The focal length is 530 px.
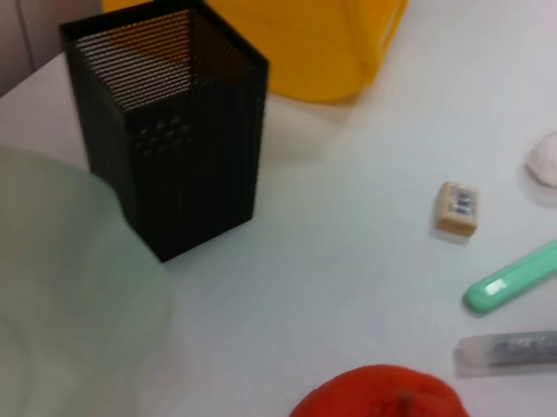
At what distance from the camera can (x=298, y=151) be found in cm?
36.2

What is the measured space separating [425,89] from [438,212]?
0.437 ft

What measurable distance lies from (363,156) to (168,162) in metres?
0.167

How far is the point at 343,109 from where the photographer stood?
395 mm

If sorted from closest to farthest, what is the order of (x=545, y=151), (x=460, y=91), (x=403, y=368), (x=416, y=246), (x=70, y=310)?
(x=403, y=368) < (x=70, y=310) < (x=416, y=246) < (x=545, y=151) < (x=460, y=91)

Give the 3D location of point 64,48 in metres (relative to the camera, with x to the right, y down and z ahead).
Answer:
(-0.094, -0.074, 0.243)

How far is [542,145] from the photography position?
1.258 feet

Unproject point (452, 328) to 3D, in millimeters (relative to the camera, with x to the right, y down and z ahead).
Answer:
(96, 63, 285)

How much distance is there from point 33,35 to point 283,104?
0.675ft

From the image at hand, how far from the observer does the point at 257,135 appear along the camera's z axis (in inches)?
10.39

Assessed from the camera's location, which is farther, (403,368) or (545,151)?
(545,151)

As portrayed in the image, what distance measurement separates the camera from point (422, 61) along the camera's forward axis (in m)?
0.445

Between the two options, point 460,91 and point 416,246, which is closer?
point 416,246

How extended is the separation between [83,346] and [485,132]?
12.11 inches

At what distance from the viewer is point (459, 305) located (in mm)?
294

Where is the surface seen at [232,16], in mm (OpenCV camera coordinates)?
(-26, -130, 356)

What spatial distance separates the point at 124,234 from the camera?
0.239m

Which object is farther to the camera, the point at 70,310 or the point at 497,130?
the point at 497,130

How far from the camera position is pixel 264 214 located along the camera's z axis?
12.73 inches

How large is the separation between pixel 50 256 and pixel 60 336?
4.2 cm

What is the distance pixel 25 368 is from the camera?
9.69 inches

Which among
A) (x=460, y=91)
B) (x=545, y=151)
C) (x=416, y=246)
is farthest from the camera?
(x=460, y=91)

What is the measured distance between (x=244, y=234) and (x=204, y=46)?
10.7 cm
